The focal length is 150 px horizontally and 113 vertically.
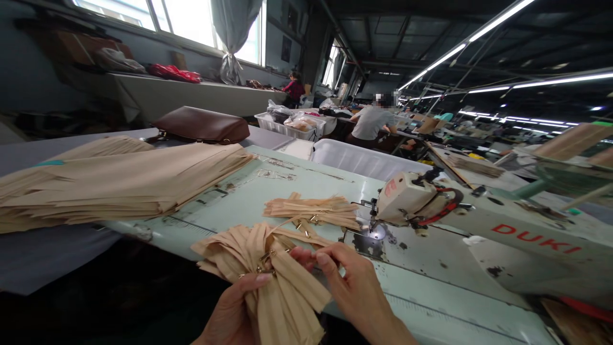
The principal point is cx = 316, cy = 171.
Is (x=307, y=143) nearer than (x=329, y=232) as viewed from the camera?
No

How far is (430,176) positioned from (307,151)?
65.1cm

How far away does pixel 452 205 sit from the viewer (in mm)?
197

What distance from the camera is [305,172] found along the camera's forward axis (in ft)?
1.849

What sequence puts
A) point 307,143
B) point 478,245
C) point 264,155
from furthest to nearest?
point 307,143 → point 264,155 → point 478,245

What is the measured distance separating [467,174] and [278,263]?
1507mm

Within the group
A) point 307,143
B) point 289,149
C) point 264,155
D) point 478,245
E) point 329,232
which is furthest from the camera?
point 307,143

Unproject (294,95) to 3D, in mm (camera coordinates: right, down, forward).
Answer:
(-575, -2584, 3799)

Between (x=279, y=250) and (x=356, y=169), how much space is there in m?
1.154

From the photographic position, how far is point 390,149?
7.931ft

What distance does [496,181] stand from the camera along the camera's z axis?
1166mm

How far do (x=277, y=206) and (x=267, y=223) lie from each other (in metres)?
0.058

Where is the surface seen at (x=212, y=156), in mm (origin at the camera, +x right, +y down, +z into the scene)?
(-322, -60, 457)

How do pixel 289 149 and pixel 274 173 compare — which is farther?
pixel 289 149

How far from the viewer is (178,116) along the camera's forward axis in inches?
24.70

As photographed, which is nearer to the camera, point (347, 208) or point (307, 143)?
point (347, 208)

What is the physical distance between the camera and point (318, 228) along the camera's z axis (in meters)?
0.346

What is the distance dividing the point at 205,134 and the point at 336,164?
929mm

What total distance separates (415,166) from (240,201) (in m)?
1.328

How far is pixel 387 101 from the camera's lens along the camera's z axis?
1.619 metres

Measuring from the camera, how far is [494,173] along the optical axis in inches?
44.23

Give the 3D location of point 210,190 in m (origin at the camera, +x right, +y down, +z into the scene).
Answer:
(-0.284, 0.066, 0.391)

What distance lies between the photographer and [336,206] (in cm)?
42.8
